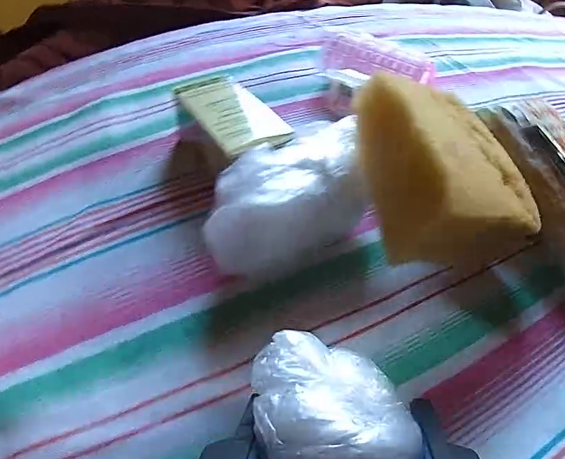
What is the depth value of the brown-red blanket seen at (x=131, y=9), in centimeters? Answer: 38.9 centimeters
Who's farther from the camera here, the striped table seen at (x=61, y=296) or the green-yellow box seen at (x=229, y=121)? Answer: the green-yellow box
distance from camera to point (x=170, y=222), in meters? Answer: 0.179 meters
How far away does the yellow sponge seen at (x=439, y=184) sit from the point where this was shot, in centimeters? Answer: 11.9 centimeters
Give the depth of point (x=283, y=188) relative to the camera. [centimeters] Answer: 13.8 centimeters
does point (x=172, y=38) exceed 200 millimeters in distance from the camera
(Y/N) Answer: Y
